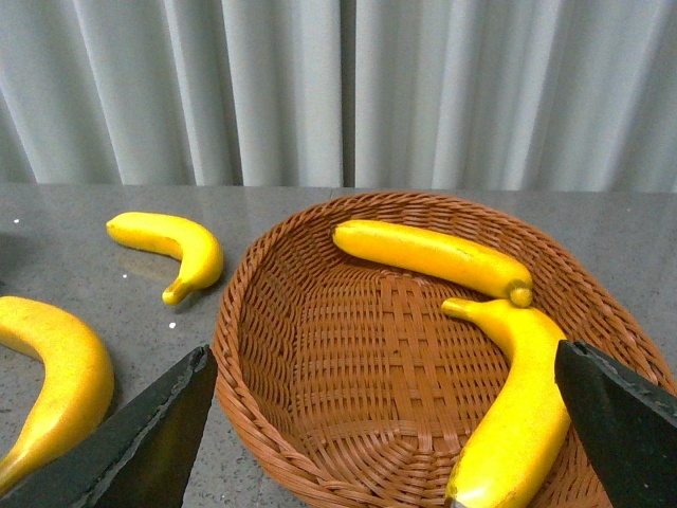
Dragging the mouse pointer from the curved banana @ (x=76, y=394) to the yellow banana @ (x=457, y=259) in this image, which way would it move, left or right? right
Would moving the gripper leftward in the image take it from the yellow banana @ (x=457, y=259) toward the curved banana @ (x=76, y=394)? yes
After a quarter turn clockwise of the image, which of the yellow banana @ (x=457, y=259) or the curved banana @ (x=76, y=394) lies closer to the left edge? the curved banana
